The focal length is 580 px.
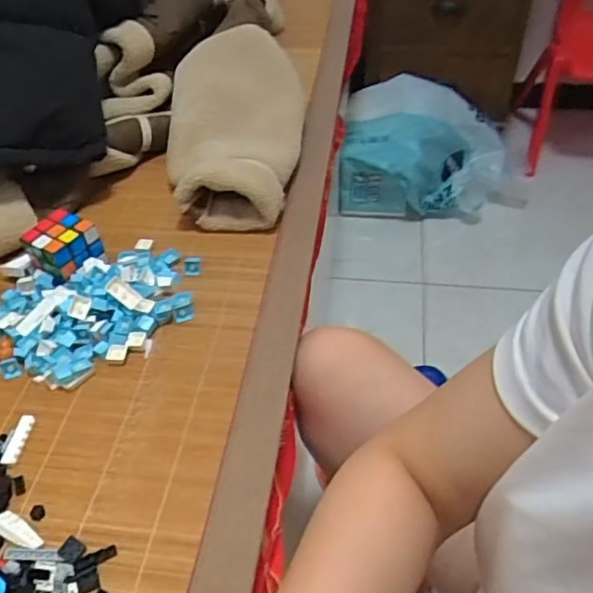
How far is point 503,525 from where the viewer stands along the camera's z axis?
0.31 metres

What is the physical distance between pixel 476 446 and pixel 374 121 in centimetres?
124.5

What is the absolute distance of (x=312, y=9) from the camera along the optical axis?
4.021ft

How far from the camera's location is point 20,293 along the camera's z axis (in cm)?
64.4

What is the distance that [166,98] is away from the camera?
2.808ft

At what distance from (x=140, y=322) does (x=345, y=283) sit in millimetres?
778

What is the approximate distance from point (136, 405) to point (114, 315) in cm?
11.2

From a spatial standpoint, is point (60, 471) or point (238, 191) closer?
point (60, 471)

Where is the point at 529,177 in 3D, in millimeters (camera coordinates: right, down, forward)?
(635, -325, 1585)

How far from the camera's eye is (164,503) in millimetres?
479

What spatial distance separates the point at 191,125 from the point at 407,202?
0.71 metres

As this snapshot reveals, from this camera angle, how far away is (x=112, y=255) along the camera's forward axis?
0.71 meters

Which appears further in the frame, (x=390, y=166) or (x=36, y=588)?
(x=390, y=166)

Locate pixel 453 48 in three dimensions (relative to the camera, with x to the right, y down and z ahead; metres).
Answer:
(0.387, -0.613, 1.434)

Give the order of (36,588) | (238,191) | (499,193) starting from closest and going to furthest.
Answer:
(36,588), (238,191), (499,193)

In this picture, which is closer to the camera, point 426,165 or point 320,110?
point 320,110

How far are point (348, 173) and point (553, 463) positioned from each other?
1202 mm

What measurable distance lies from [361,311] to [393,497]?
3.147 ft

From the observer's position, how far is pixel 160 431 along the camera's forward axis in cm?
52.8

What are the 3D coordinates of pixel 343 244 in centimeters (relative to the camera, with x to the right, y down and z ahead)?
(11.4, -12.6, 141.6)

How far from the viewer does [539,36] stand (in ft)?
4.88

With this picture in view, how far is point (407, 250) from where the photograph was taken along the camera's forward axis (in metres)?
1.40

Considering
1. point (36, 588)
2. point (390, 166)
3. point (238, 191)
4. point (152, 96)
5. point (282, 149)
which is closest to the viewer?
point (36, 588)
